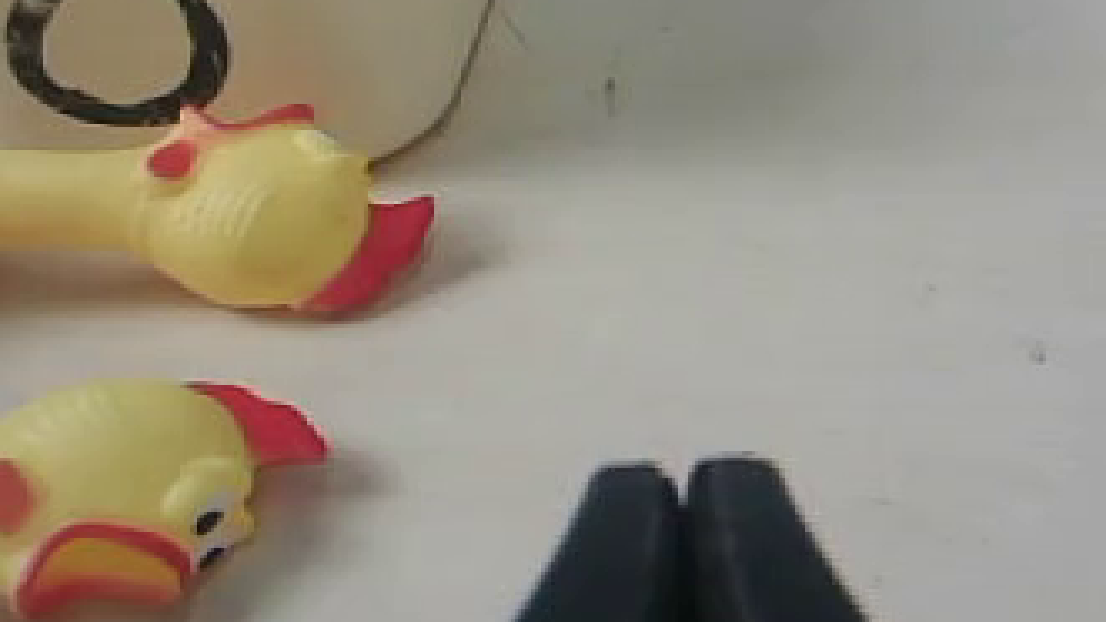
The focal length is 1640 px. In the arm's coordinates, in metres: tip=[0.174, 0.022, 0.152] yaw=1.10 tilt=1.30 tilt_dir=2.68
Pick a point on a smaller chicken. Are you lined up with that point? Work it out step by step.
Smaller chicken: pixel (105, 493)
Where the gripper would land, going straight down: below the picture
Error right in the picture ≈ -0.123 m
Error up in the picture ≈ 0.156 m
Picture right, in the arm's axes = (cos(yaw), sin(yaw)) = (cos(1.10), sin(1.10)) = (0.454, 0.891)
Picture up, in the arm's axes = (-sin(yaw), cos(yaw)) = (-0.891, 0.454)
Move = error right · picture right + error up · picture up = -0.123 · (0.454, 0.891) + 0.156 · (-0.891, 0.454) = (-0.195, -0.039) m
Goal = tip + move = (0.174, 0.022) + (-0.195, -0.039) = (-0.021, -0.017) m
Distance to move = √((-0.195)² + (-0.039)²) = 0.199 m
Lined up (within 0.02 m)? 0.199 ≥ 0.02, so no
